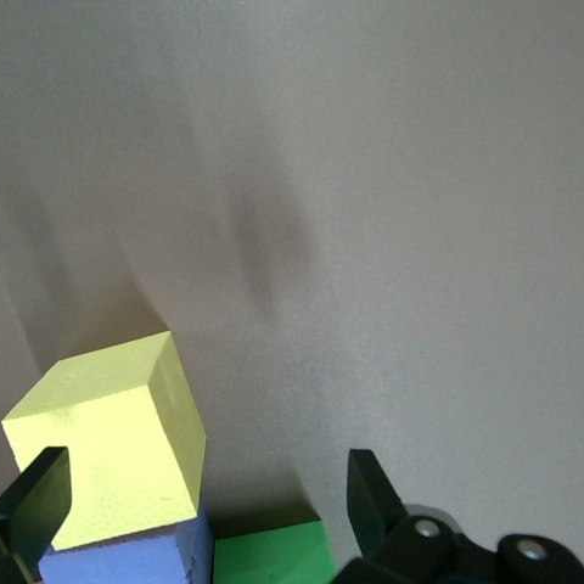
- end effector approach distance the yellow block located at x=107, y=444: 1.0 centimetres.
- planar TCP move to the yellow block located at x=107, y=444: Left by 3.8 centimetres, up by 0.7 centimetres.
